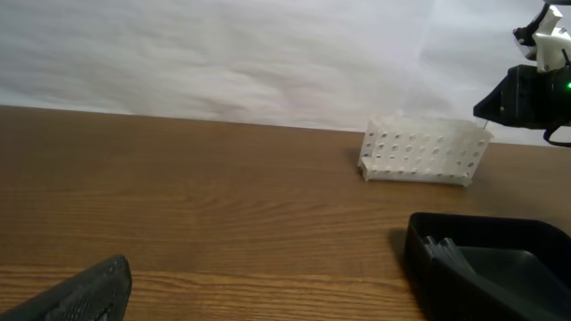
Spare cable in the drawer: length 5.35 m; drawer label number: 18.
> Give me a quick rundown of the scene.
A wood-grain table sits in front of a plain pale backdrop. A white holder full of holes stands toward the back right, with part of a robot arm or gripper next to it. A black open container is at the lower right, and a dark gripper part pokes in at the lower left.
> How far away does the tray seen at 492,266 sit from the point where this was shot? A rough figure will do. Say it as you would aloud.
Thirty-four centimetres.
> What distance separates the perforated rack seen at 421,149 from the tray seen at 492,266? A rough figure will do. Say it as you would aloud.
Nineteen centimetres.
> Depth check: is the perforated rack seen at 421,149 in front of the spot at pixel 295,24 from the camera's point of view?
Yes.
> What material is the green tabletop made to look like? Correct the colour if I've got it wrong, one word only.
Brown
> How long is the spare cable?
The spare cable is 5.35 m long.
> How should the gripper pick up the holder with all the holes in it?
Close gently on opposite sides and lift it straight up, keeping it level.
